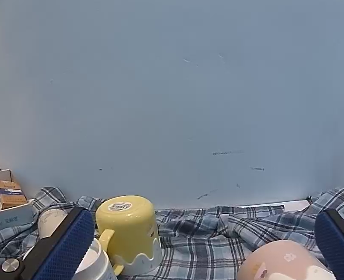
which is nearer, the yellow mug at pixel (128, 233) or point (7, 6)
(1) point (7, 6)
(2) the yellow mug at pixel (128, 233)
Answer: 2
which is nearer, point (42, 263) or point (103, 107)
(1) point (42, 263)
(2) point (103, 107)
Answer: 1
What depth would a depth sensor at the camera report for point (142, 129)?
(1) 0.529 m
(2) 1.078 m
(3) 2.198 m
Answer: 1
